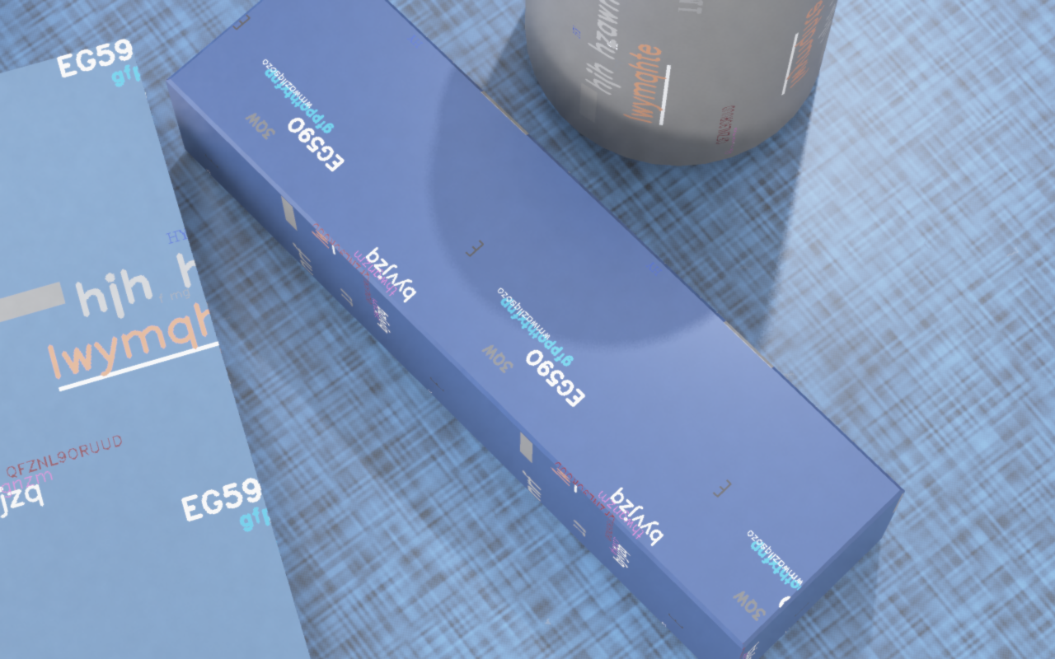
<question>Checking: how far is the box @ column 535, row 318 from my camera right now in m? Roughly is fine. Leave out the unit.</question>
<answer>0.57</answer>
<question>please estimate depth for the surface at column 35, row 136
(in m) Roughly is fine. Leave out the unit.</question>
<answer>0.59</answer>
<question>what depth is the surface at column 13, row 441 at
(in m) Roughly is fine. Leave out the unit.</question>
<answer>0.57</answer>
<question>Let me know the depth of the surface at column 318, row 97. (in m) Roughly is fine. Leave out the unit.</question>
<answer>0.58</answer>
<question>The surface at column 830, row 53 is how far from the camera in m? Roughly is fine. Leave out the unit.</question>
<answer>0.63</answer>
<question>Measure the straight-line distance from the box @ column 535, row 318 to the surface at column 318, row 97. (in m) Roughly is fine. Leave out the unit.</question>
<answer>0.07</answer>
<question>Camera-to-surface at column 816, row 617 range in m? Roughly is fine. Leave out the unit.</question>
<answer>0.59</answer>
